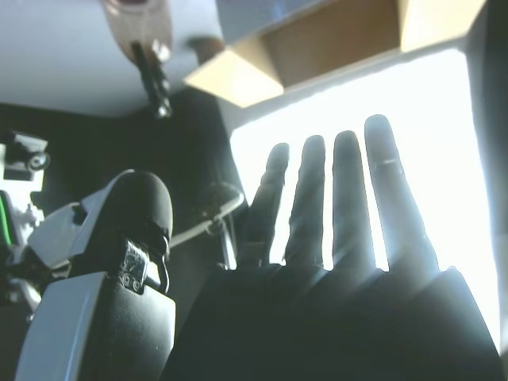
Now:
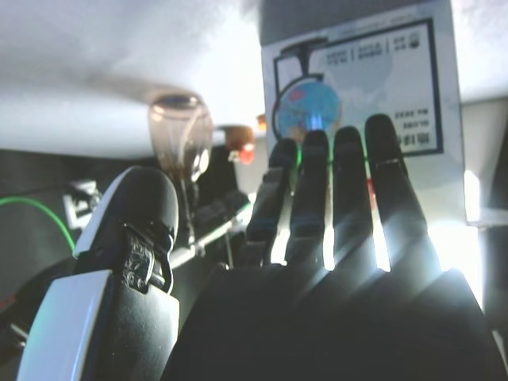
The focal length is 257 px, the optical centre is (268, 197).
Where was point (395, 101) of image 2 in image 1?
out of view
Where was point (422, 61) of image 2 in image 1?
out of view
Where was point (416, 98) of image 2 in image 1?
out of view
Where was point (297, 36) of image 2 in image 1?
out of view
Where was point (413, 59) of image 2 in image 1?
out of view
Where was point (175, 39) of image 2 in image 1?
out of view
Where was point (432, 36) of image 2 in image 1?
out of view
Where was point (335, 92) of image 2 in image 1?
out of view
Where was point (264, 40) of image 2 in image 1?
out of view
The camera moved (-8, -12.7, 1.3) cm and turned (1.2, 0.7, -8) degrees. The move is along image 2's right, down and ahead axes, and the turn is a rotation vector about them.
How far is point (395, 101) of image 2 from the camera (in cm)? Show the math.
In image 1: out of view, so can't triangulate
Depth by eye ~ 18.9 cm
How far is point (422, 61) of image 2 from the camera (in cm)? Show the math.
In image 1: out of view, so can't triangulate
Depth by eye ~ 18.2 cm
